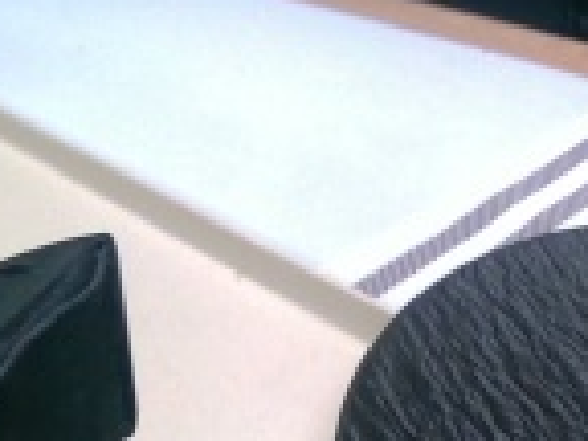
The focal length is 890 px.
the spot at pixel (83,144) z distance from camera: 44.1 centimetres
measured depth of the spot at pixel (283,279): 31.1 centimetres
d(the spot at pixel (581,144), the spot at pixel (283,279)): 17.3 centimetres
